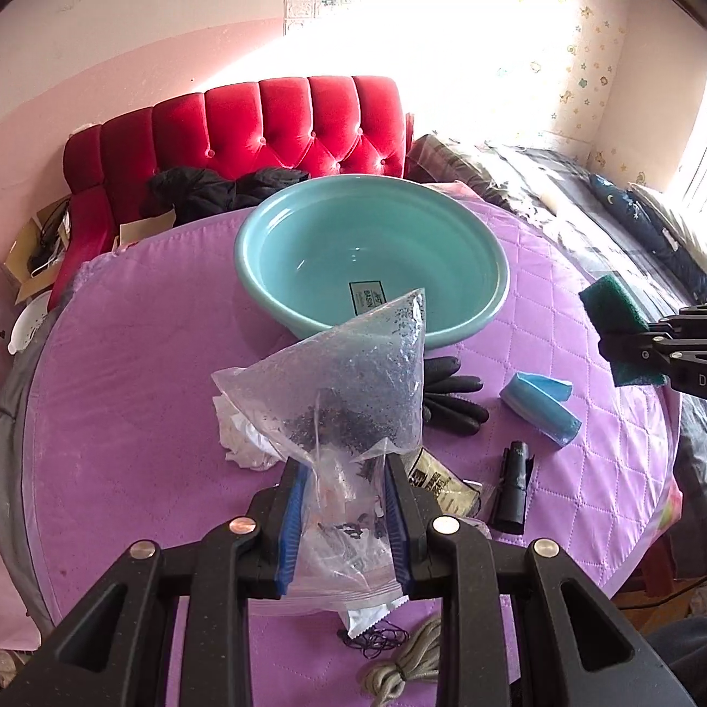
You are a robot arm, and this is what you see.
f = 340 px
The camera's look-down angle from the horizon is 55°.
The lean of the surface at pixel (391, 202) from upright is 23°.
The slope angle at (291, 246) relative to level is 63°.
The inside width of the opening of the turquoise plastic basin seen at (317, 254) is 0.253 metres.
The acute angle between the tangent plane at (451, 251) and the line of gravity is 11°.
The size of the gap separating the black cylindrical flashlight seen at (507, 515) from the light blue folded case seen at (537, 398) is 0.034 metres.
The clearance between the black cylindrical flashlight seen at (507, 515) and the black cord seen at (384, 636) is 0.114 metres.
